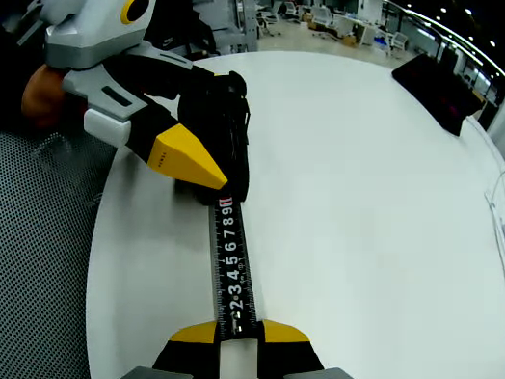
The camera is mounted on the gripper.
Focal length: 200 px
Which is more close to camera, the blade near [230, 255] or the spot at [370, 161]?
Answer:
the blade near [230, 255]
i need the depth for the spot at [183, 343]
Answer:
about 2.6in
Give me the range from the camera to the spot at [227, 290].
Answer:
about 4.2in
